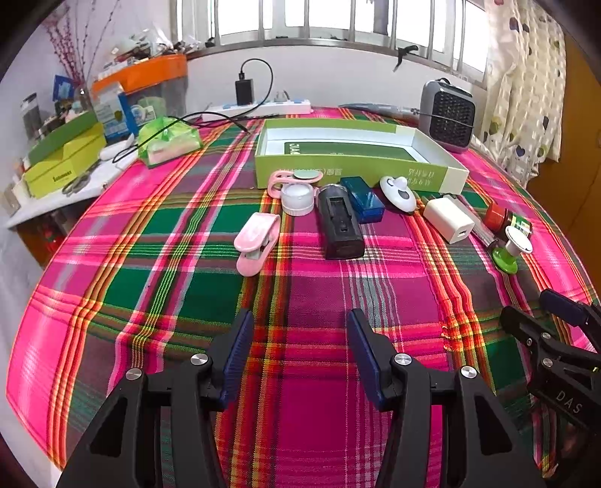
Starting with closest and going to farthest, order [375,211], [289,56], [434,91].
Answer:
[375,211] → [434,91] → [289,56]

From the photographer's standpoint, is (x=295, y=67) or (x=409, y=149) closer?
(x=409, y=149)

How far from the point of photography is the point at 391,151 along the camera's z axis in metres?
0.296

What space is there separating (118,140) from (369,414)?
0.652m

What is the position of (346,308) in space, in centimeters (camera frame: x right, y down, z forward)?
(2.7, 3.1, 13.0)

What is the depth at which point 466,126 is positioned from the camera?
0.964 ft

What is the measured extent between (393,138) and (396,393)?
344 millimetres

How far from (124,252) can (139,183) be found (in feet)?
0.468

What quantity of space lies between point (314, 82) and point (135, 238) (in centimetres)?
67.9

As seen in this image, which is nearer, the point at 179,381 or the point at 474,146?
the point at 179,381

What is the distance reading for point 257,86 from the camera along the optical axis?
1.875 ft

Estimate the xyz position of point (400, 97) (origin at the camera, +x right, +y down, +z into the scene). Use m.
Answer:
(0.336, -0.525, 0.584)

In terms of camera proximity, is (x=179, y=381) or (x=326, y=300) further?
(x=326, y=300)

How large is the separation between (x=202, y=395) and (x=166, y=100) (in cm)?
70.4

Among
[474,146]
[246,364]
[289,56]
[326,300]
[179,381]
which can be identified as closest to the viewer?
[179,381]

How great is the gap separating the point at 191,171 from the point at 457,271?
0.304 metres

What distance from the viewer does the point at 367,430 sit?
8.3cm

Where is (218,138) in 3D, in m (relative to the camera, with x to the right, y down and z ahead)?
(-0.137, -0.198, 0.340)

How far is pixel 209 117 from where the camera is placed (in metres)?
0.436

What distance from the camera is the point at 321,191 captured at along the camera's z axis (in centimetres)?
18.1

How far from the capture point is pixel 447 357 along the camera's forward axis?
0.104 metres

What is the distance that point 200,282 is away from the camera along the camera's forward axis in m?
0.142

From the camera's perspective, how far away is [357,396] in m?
0.095
